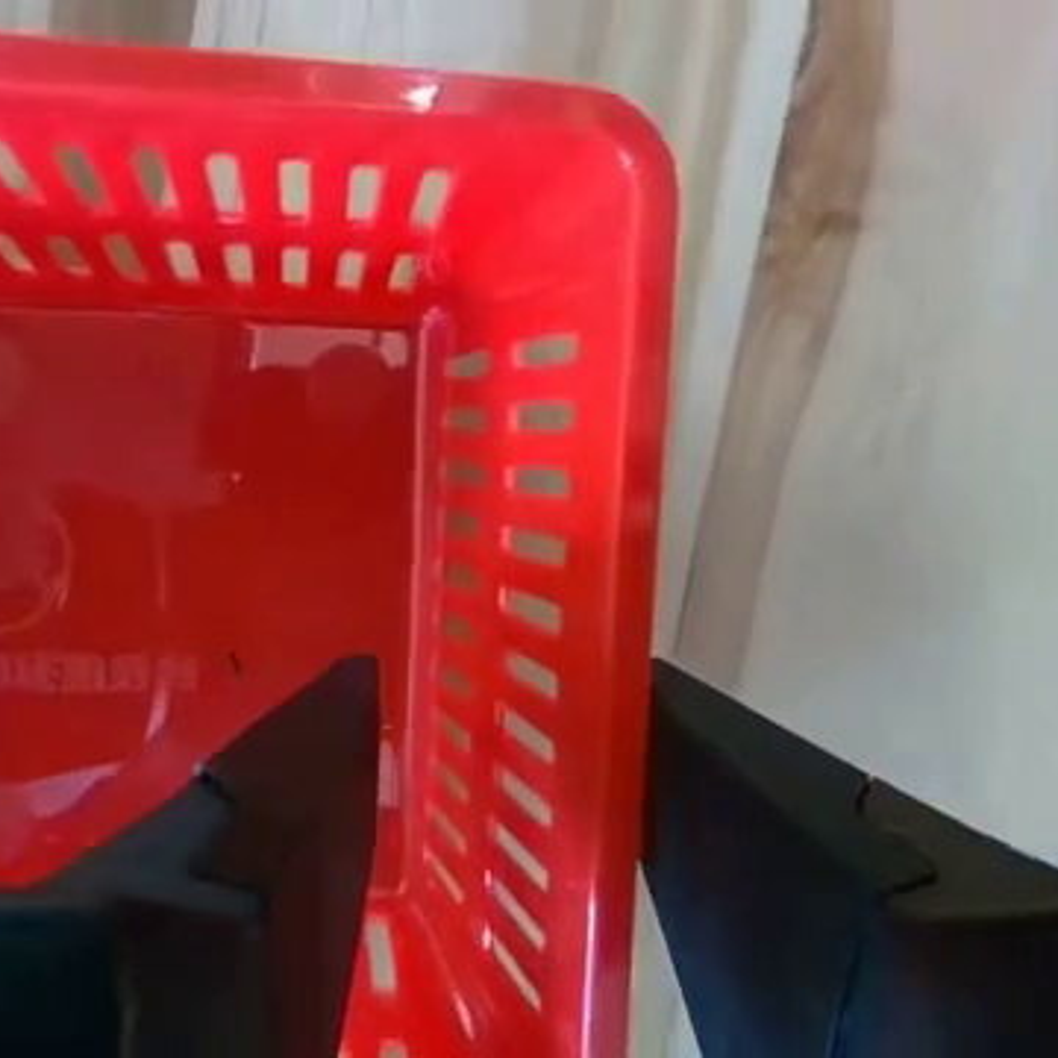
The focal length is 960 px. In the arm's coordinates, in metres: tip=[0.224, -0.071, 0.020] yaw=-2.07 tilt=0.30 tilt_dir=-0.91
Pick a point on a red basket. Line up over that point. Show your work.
Red basket: pixel (80, 377)
Spot straight below the gripper: (518, 703)
Offset right in the image ≈ -0.055 m
Offset up in the image ≈ 0.040 m
Image right, in the arm's axes = (cos(yaw), sin(yaw)) = (cos(-2.07), sin(-2.07)) = (-0.479, -0.878)
Image up, in the arm's axes = (-sin(yaw), cos(yaw)) = (0.878, -0.479)
Move = offset right * image right + offset up * image up = -0.055 * (-0.479, -0.878) + 0.040 * (0.878, -0.479) = (0.061, 0.029) m
New position = tip + move = (0.224, -0.071) + (0.061, 0.029) = (0.285, -0.042) m
Distance to move = sqrt(0.061^2 + 0.029^2) = 0.068 m
Lined up already (within 0.02 m)? 0.068 >= 0.02, so no
